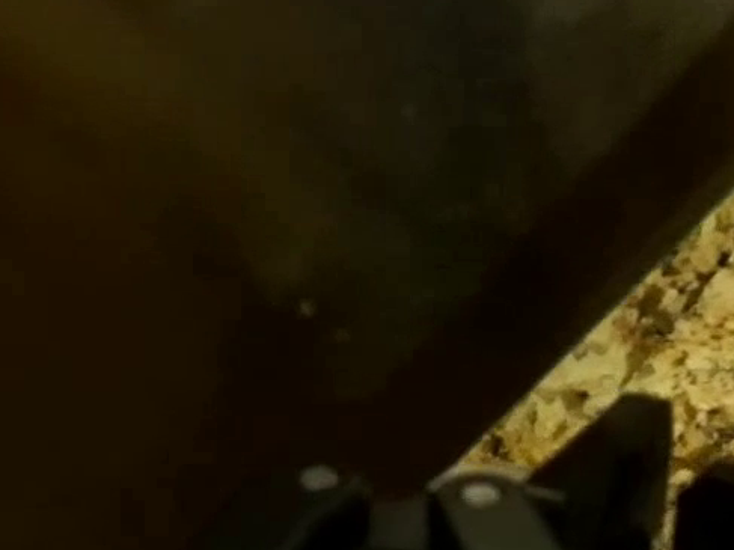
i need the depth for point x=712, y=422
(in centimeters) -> 33.5 cm
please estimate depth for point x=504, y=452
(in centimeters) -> 33.7 cm
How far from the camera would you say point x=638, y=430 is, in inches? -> 6.0 in
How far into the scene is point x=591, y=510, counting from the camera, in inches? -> 4.9 in
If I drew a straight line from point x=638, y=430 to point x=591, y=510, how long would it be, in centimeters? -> 3.2 cm
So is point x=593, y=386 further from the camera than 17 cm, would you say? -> yes
